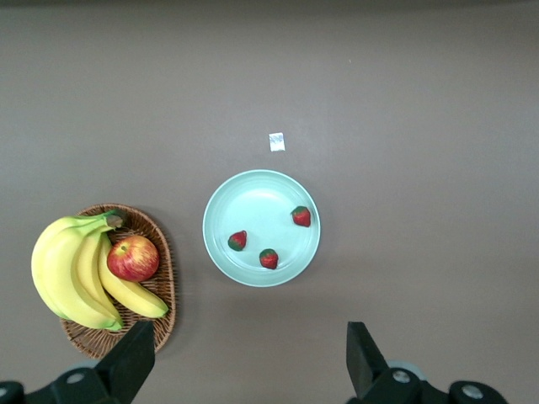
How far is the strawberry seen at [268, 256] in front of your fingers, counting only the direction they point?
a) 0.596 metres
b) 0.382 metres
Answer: b
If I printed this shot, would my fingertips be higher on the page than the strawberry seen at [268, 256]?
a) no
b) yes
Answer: a
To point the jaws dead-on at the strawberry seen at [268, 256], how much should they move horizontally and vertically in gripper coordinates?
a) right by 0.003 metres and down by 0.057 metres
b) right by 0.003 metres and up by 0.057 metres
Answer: a
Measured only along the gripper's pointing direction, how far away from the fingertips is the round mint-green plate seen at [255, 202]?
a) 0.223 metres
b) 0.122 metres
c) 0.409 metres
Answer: c
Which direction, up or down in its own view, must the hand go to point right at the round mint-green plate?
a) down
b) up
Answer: b
